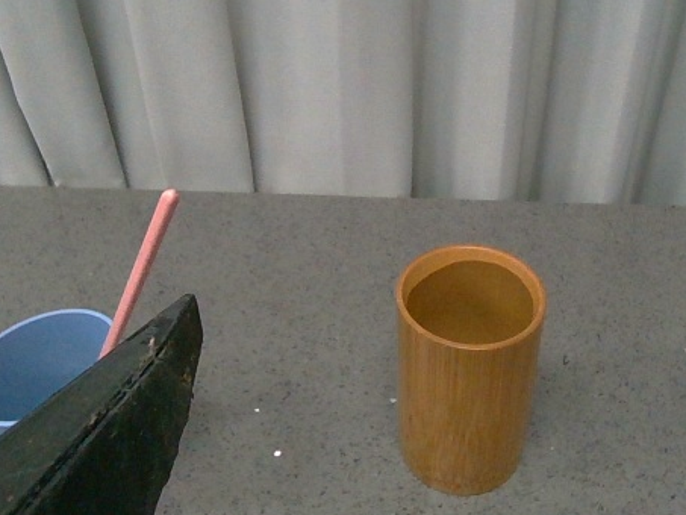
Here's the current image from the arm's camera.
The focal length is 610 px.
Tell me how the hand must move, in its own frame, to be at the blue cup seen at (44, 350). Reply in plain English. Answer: The hand-frame displacement from the fingertips to the blue cup seen at (44, 350) is 0.211 metres left, 0.197 metres down and 0.178 metres forward.
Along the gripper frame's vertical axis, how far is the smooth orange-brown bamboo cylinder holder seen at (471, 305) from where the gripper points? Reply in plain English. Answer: The up/down move of the end effector in its own frame that lines it up with the smooth orange-brown bamboo cylinder holder seen at (471, 305) is 0.188 metres down.
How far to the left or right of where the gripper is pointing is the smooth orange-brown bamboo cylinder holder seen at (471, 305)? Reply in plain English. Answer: Taken left-right from the claw, the smooth orange-brown bamboo cylinder holder seen at (471, 305) is located 0.044 metres right.
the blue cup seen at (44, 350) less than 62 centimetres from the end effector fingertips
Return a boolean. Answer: true
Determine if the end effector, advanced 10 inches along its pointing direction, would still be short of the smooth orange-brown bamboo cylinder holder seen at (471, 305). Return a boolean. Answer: false
